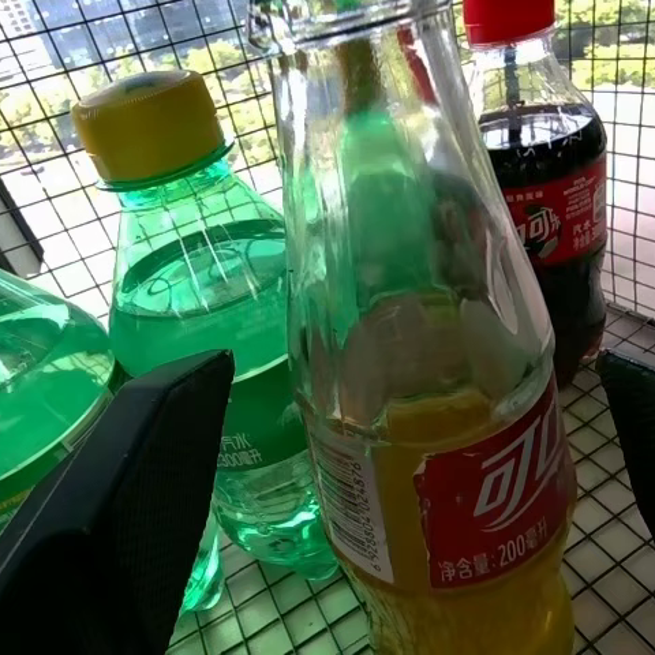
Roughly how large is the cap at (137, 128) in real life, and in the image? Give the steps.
Real span ≈ 2.8 cm
Endpoints: (85, 146), (213, 104)
Apparent span = √((213 - 85)² + (146 - 104)²) = 135 px
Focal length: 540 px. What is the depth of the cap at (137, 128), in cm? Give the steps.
Depth = focal length × real span / apparent span = 540 × 2.8 / 135 = 11.2 cm
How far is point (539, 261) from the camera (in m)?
0.214
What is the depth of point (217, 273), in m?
0.125
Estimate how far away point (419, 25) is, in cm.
7.8
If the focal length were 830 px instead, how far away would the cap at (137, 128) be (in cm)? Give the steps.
Depth = focal length × real span / apparent span = 830 × 2.8 / 135 = 17.2 cm
